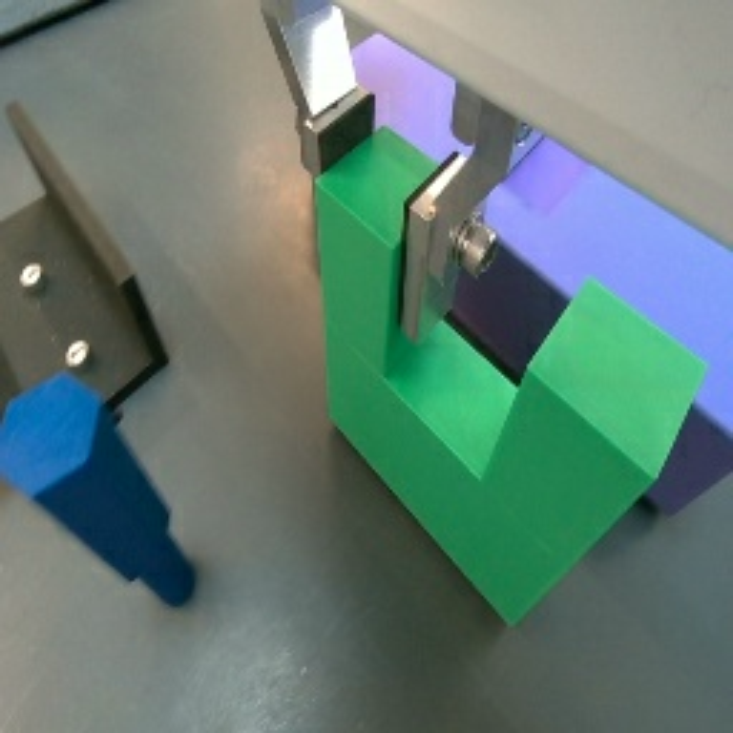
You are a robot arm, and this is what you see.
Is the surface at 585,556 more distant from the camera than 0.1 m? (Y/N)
Y

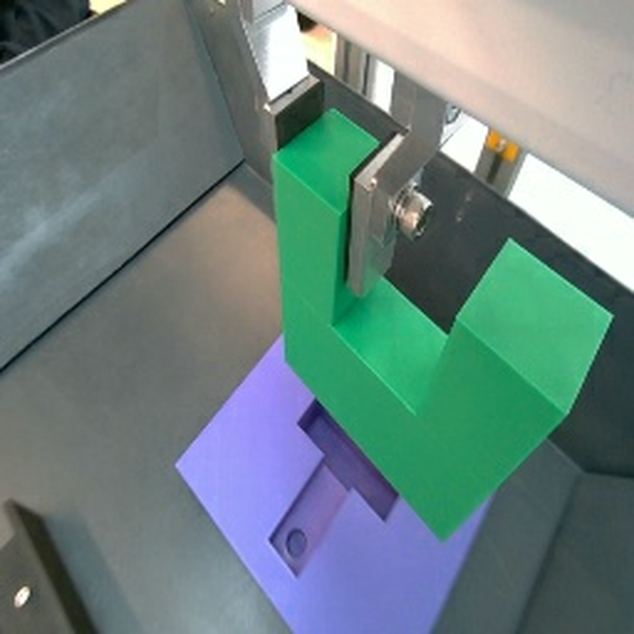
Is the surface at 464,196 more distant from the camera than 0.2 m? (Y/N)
Y

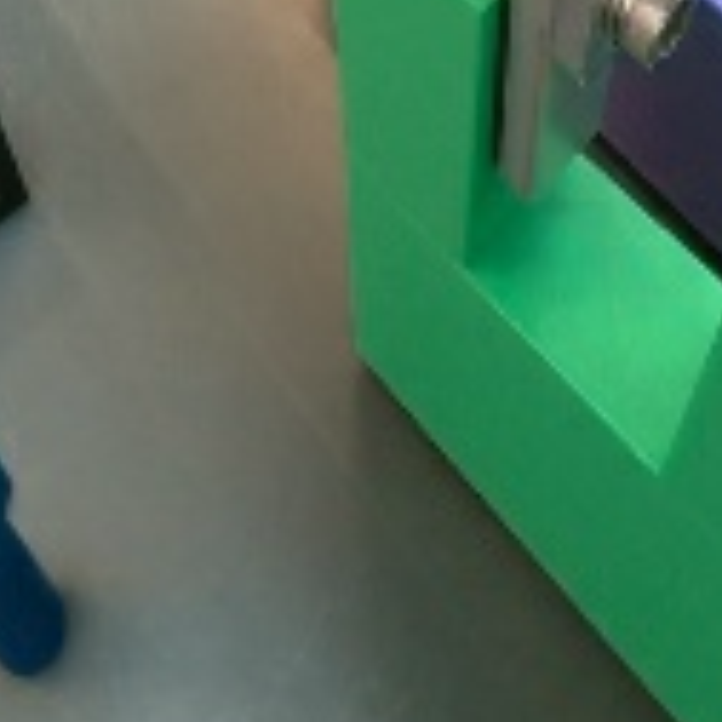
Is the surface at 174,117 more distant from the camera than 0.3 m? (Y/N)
N

